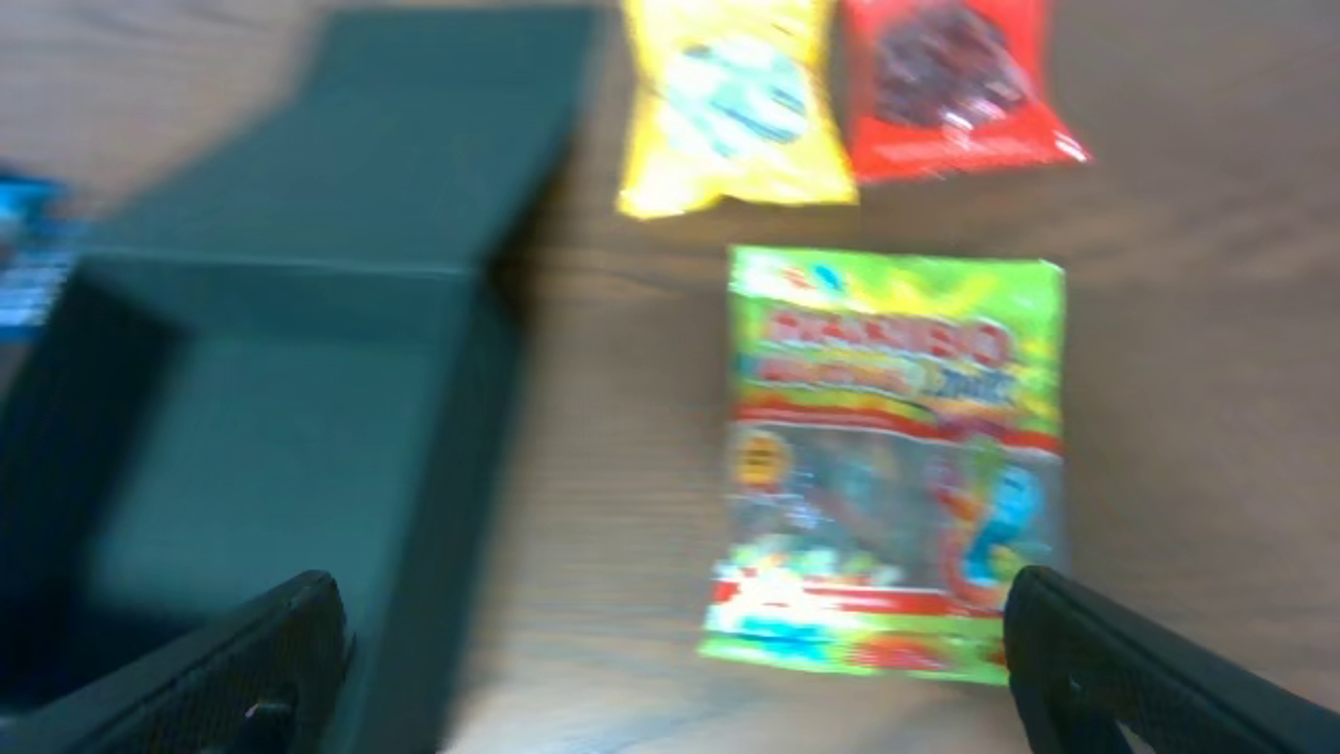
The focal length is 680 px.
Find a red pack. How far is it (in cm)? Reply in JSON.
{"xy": [951, 116], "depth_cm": 32.9}
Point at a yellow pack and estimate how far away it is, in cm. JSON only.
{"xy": [733, 135], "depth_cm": 34.2}
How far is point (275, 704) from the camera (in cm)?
8.4
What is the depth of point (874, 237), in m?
0.34
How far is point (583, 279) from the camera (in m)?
0.35
